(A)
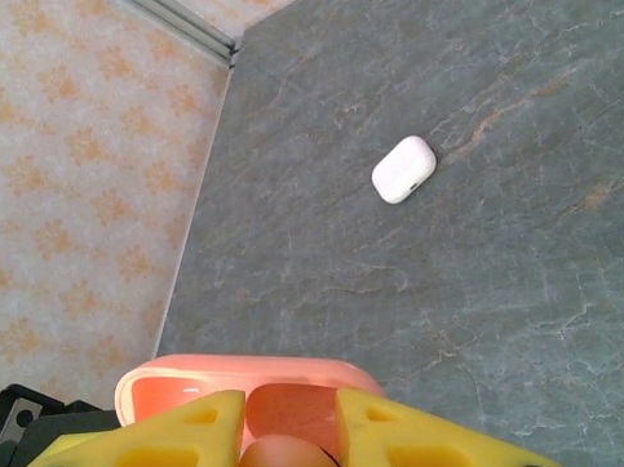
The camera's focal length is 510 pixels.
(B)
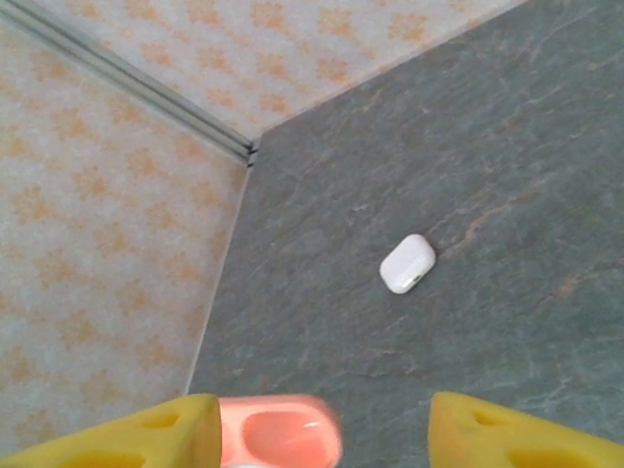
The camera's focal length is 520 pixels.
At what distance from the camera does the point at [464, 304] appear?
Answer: 466 millimeters from the camera.
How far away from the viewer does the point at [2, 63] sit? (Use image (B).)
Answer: About 747 millimeters.
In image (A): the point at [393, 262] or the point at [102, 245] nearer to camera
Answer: The nearer one is the point at [393, 262].
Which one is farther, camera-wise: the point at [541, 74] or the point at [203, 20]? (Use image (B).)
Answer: Farther: the point at [203, 20]
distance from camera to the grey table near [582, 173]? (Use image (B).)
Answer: It's about 430 millimeters away.
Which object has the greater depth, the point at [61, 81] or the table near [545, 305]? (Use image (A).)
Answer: The more distant is the point at [61, 81].
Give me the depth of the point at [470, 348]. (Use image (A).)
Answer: The camera is 367 millimeters from the point at [470, 348].
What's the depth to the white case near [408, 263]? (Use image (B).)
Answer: It's roughly 511 millimeters from the lens.
